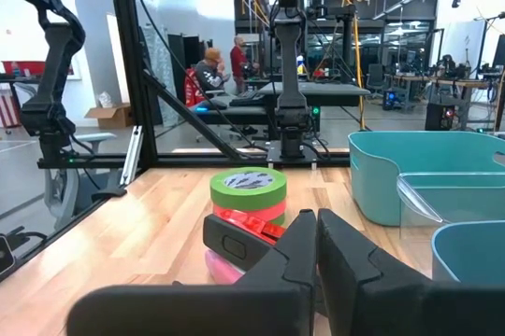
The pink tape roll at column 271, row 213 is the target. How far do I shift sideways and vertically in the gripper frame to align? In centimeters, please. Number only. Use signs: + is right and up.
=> [-3.9, -17.1]
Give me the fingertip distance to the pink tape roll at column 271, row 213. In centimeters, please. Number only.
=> 36.5
